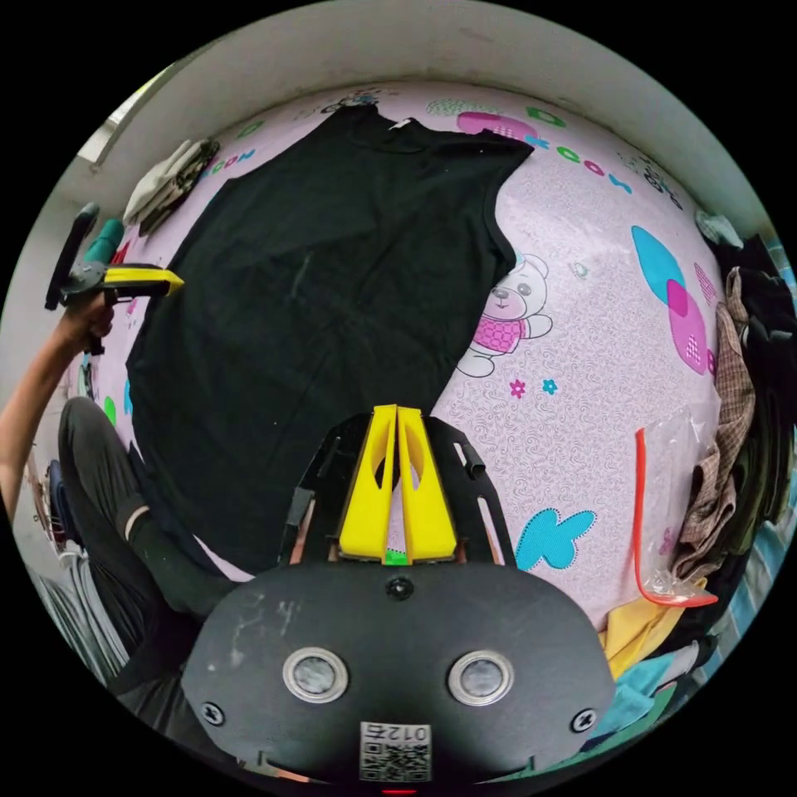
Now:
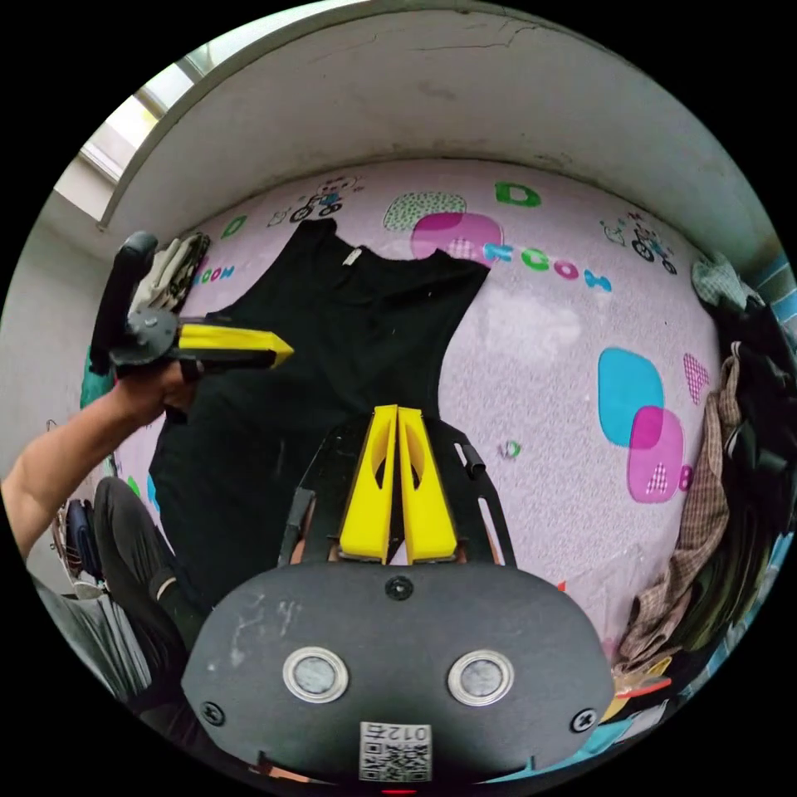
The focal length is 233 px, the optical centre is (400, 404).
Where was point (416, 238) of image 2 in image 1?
[461, 121]
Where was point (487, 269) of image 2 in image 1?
[530, 148]
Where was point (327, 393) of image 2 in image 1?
[380, 207]
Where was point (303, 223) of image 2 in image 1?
[340, 109]
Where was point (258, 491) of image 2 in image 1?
[273, 324]
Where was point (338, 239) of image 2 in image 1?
[380, 117]
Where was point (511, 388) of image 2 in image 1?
[567, 225]
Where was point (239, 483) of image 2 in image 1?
[246, 323]
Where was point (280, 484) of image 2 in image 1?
[307, 305]
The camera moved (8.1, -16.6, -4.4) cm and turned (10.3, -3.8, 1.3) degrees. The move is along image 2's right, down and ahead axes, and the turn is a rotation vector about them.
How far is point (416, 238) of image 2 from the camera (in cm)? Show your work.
Match in image 1: (461, 121)
Lens distortion: too large to triangulate
Depth ≈ 31.3 cm
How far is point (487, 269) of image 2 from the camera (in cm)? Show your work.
Match in image 1: (530, 148)
Lens distortion: too large to triangulate
Depth ≈ 27.2 cm
